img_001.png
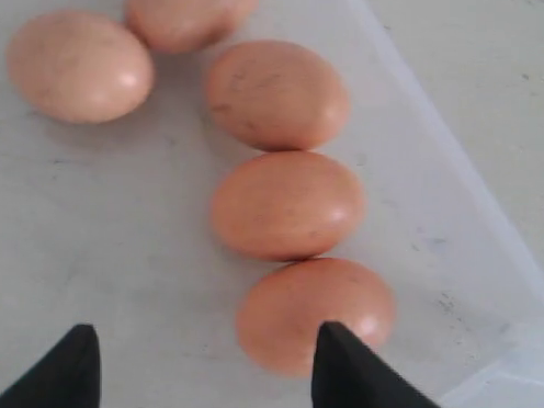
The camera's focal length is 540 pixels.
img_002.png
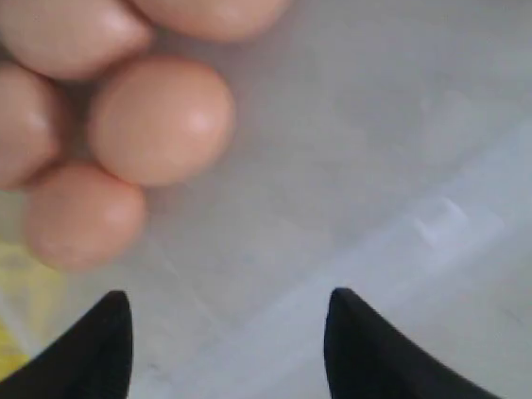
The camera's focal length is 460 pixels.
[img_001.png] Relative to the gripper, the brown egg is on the left.
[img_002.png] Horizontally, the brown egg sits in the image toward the left.
